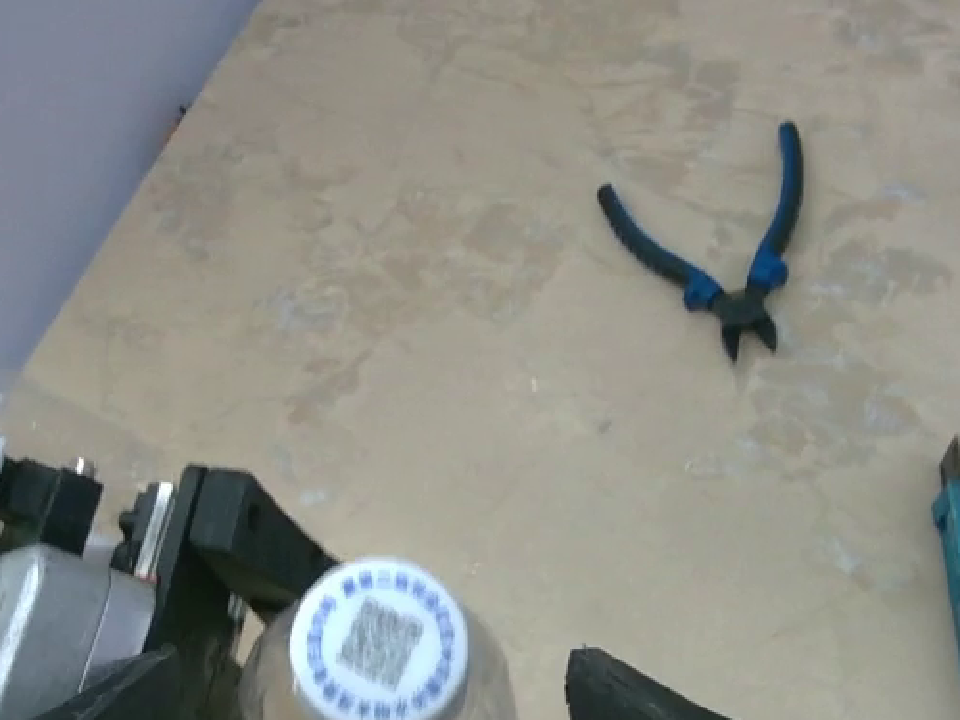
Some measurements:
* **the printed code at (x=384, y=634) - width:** 1.0 centimetres
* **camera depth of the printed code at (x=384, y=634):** 13.3 centimetres
